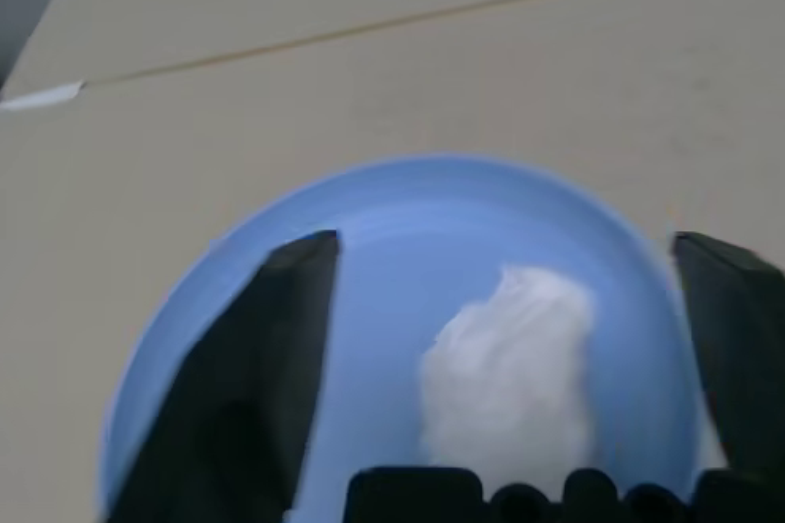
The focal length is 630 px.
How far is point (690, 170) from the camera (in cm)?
29.5
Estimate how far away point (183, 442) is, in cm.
7.3
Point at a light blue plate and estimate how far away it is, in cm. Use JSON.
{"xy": [433, 225], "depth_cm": 27.7}
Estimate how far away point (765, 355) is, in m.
0.090
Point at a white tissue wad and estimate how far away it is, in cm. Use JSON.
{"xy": [506, 419], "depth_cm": 20.4}
